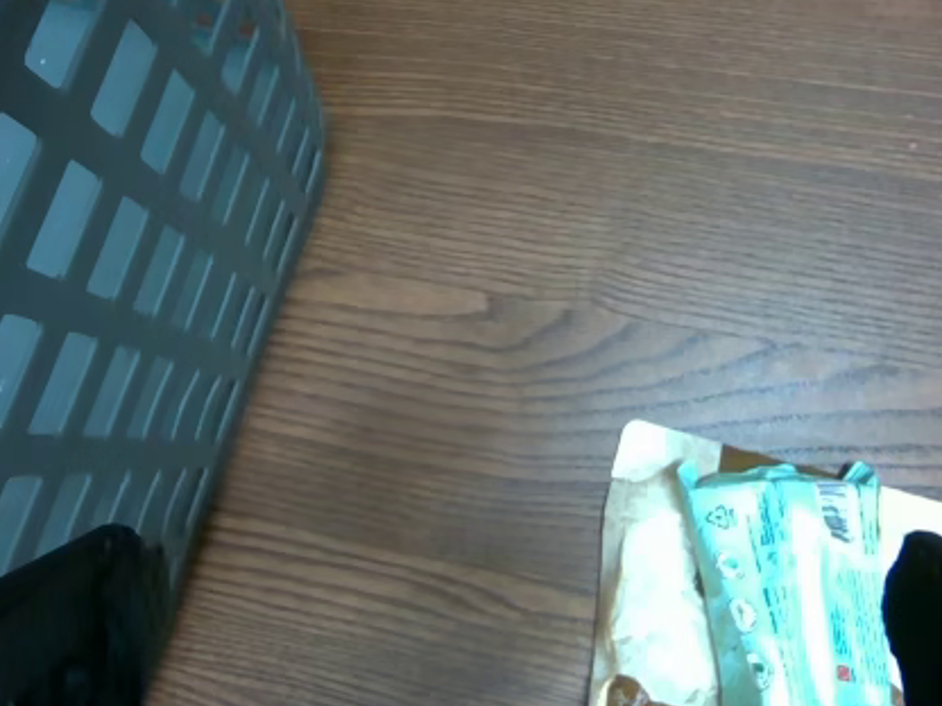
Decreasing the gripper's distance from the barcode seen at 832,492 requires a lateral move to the right.
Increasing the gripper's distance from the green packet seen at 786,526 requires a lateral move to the left.
